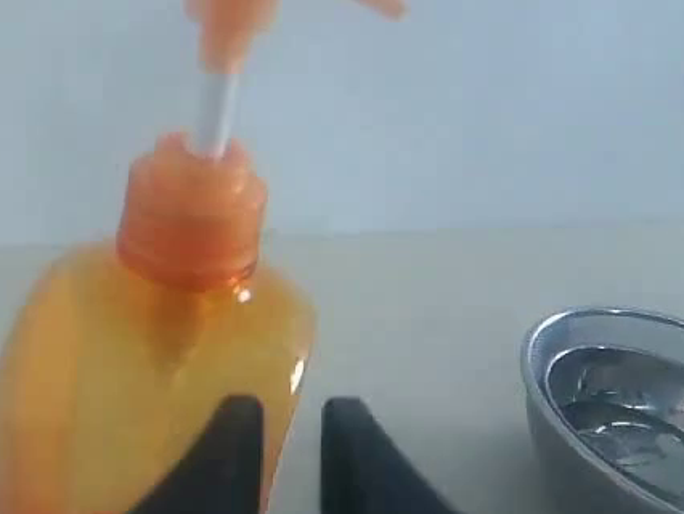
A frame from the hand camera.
Question: distance the surface at 469,191 and the surface at 415,93
Answer: Roughly 0.132 m in a straight line.

Question: distance the surface at 61,90 and the surface at 572,53
Answer: Roughly 0.453 m in a straight line.

Question: distance the surface at 368,166 and the surface at 193,60
Answer: Roughly 0.194 m in a straight line.

Question: i need the depth for the surface at 193,60
Answer: Looks like 0.597 m.

Question: I want to know how far the surface at 572,53 is from the camera.
Answer: The surface at 572,53 sits about 0.743 m away.

Question: What's the camera depth reading for the surface at 503,378?
Answer: It's roughly 0.581 m from the lens.

